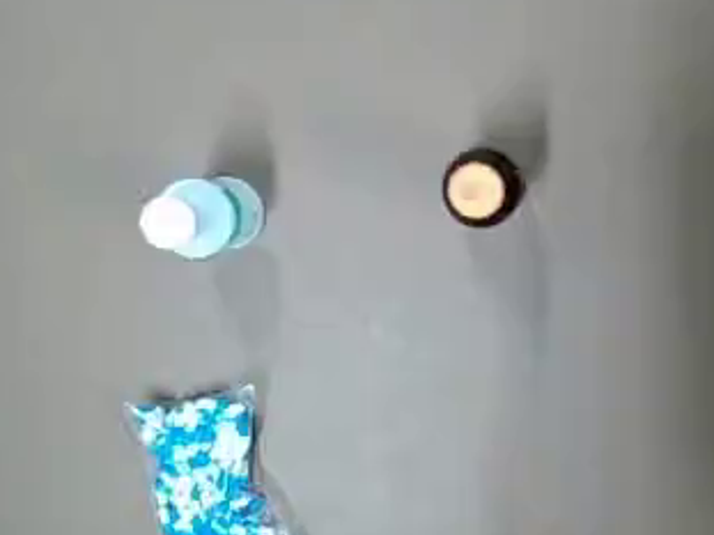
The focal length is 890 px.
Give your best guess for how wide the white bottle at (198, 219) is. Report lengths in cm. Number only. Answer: 4.5
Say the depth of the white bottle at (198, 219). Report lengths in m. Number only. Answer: 0.499
